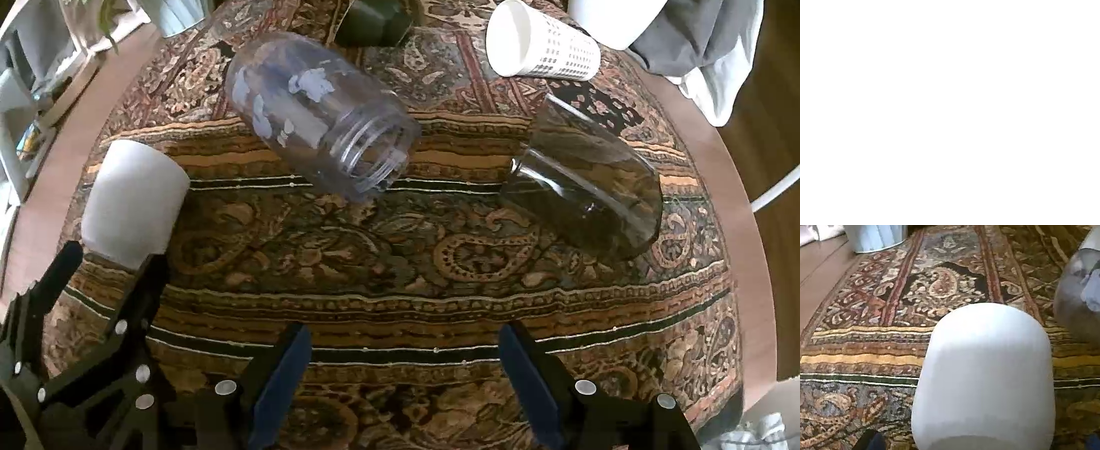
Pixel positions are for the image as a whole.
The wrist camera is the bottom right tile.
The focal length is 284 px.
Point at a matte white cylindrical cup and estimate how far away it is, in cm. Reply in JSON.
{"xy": [986, 393], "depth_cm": 10.5}
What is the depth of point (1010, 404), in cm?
10.4
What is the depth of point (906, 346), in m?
0.218
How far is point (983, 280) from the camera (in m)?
0.298
